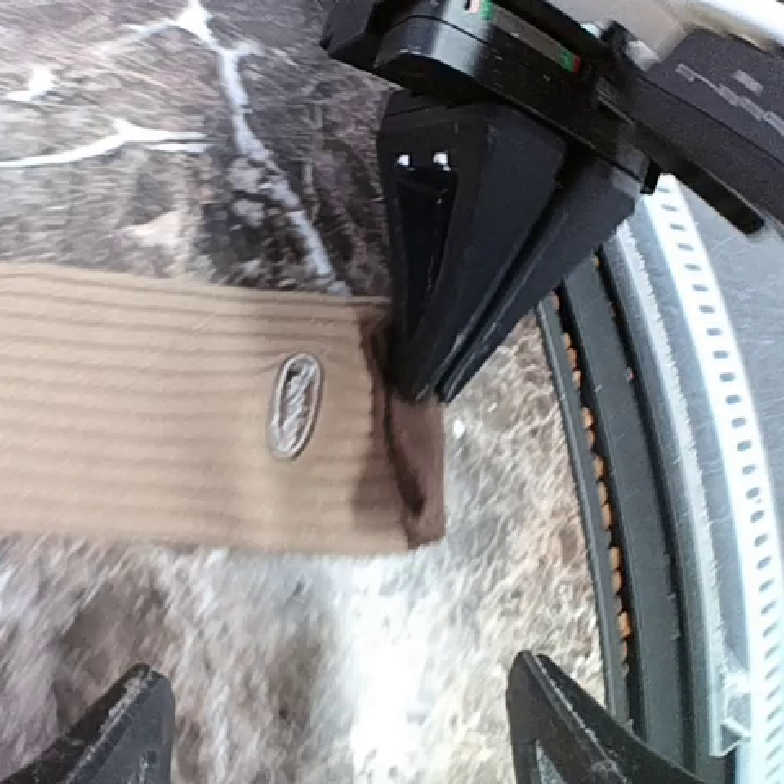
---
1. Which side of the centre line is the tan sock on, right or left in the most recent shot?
left
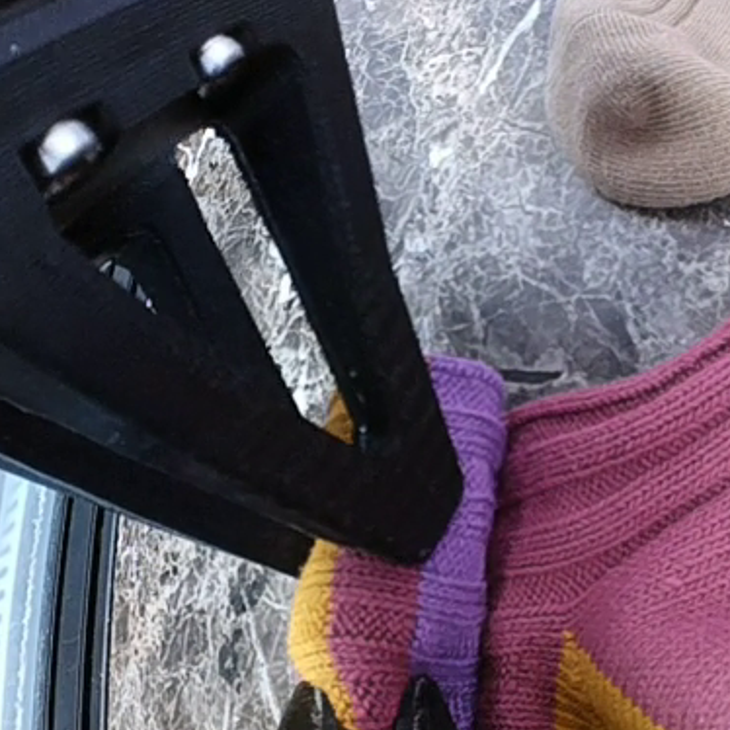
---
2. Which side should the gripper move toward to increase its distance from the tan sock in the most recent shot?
left
